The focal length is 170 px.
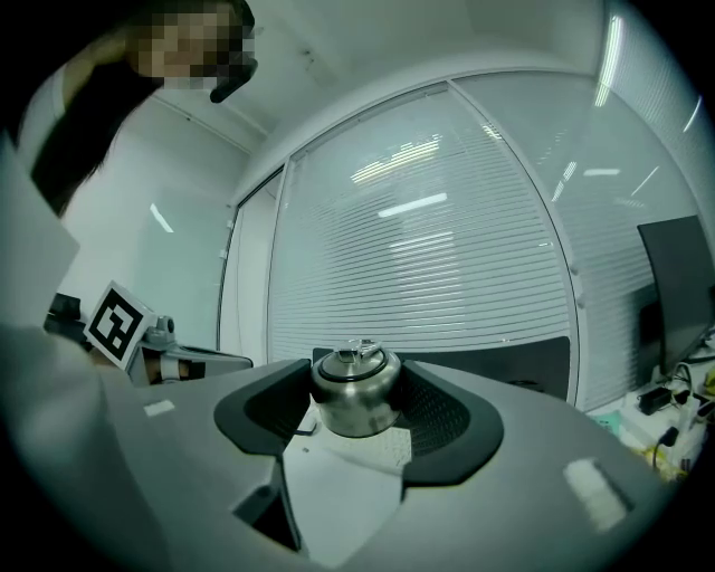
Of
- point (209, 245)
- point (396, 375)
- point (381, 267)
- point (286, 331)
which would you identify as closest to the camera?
point (396, 375)

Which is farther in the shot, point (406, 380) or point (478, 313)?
point (478, 313)

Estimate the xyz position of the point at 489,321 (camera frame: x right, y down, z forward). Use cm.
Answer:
(34.2, 10.8, 37.0)

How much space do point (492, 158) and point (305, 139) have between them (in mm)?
1295

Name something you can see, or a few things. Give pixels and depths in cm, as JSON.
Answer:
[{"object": "bottle", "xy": [355, 397], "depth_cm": 6.9}]

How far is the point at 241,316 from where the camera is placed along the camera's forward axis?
57.87 inches

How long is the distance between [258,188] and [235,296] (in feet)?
3.570

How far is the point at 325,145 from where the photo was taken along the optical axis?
939mm

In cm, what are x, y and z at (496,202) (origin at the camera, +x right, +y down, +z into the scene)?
(42.3, -23.7, 40.8)

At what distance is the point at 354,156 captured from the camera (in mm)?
761

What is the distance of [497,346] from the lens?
0.344 m

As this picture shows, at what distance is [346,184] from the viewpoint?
2.422 feet

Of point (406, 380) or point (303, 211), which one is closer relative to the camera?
point (406, 380)

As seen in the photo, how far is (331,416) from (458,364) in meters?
0.412

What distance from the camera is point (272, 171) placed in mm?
1236

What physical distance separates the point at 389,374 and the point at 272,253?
1006 mm

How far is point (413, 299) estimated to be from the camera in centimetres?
48.7

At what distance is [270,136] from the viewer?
158.0 cm
